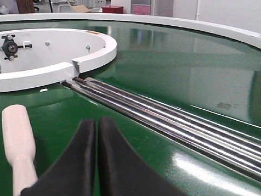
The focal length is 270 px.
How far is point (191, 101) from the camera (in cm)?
57.5
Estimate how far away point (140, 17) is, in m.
1.519
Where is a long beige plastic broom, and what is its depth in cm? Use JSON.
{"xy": [18, 130], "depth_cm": 37.1}
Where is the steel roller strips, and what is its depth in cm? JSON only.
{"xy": [165, 117], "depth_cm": 51.1}
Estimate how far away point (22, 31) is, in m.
1.149
